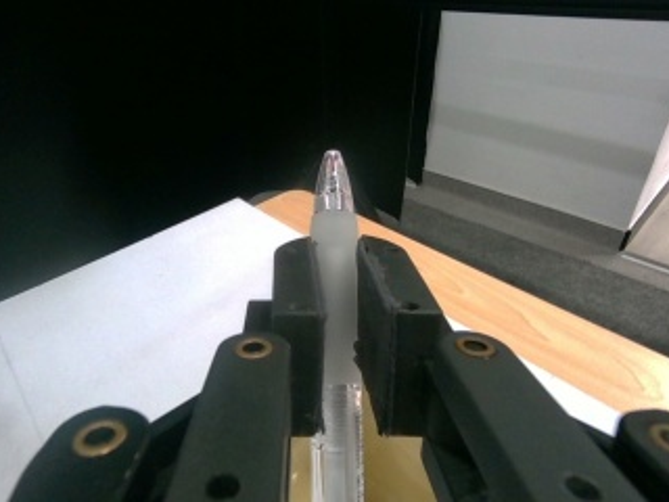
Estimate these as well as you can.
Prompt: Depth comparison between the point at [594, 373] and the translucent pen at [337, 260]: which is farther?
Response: point at [594, 373]

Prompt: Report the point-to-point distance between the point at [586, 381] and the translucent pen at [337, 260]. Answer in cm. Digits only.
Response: 34.1

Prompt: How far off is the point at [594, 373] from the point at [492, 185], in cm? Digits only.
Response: 147.1

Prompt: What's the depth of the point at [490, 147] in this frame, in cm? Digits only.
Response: 168.4

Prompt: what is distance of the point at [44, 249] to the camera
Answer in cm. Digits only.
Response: 75.7

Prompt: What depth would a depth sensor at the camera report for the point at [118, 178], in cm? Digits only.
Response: 82.9

